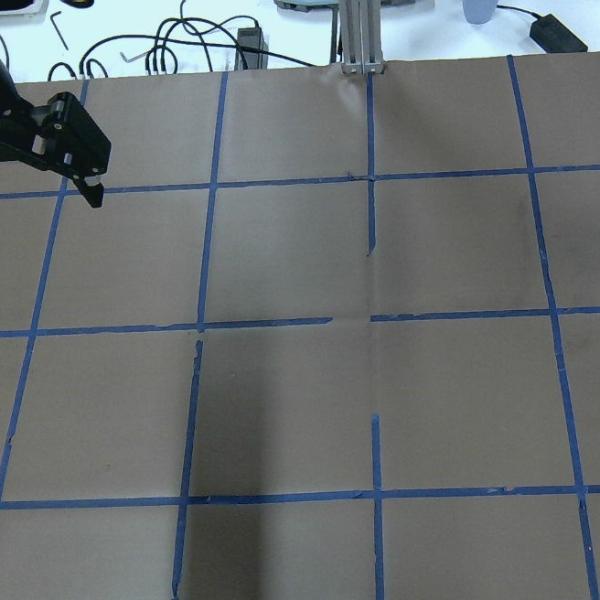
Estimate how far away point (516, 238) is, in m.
0.926
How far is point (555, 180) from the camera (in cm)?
95.6
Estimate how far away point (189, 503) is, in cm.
79.6
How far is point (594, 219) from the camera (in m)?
0.932
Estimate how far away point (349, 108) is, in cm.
104.1
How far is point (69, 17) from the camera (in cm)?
128.6
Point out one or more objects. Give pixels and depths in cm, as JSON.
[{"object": "black allen key", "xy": [51, 18], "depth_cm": 128.9}, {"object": "blue cup on desk", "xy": [478, 12], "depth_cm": 118.8}, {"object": "aluminium frame post", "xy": [361, 40], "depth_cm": 100.3}, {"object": "black cable bundle", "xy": [174, 31], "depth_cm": 123.2}]
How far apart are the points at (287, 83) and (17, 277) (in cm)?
52.8
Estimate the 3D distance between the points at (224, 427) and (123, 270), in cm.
29.4
